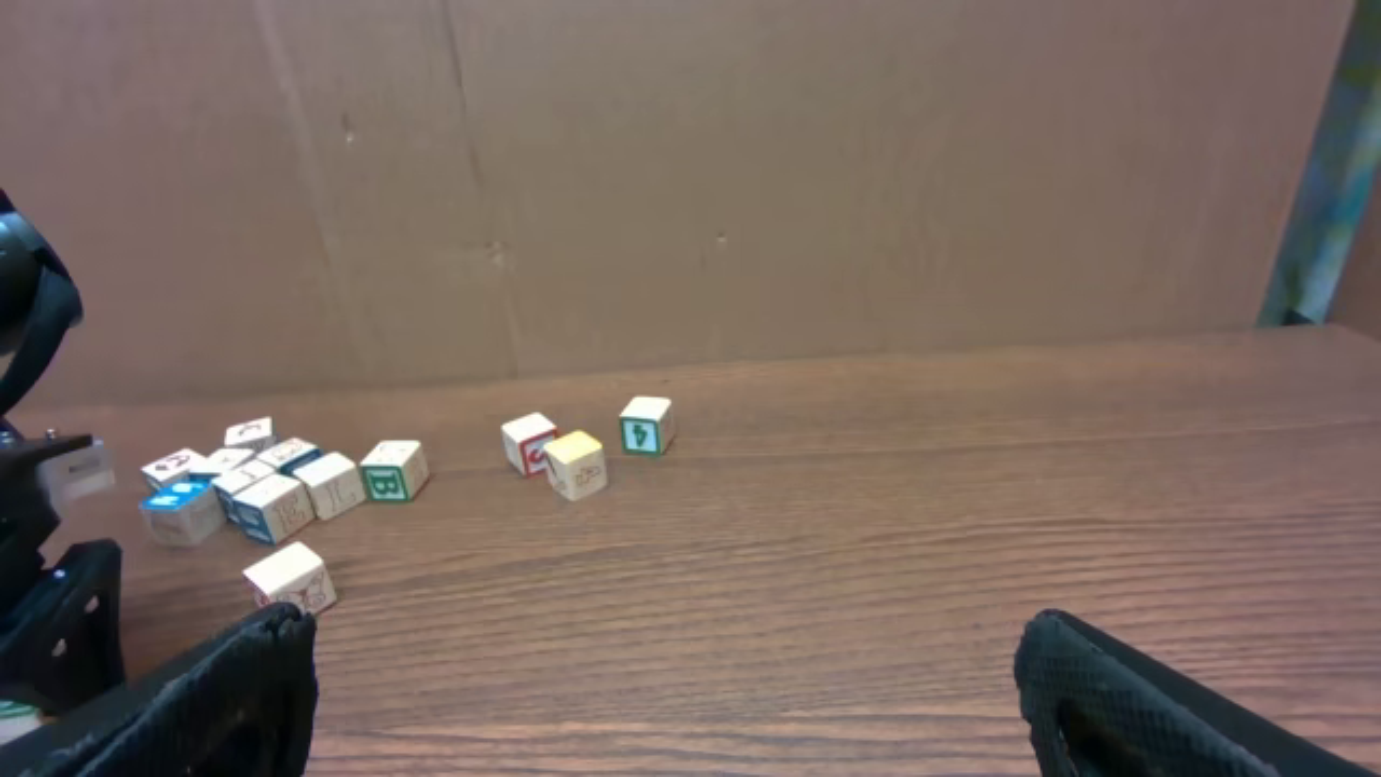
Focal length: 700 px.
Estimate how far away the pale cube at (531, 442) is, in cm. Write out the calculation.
Real span ≈ 3.9 cm
Edge pixels: (523, 416), (541, 470)
Span in the image = √((541 − 523)² + (470 − 416)²) = 57 px
Depth = focal length × real span / span in the image = 700 × 3.9 / 57 = 47.9 cm
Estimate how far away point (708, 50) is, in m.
0.53
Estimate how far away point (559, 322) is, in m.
0.63
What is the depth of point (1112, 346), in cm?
60.6
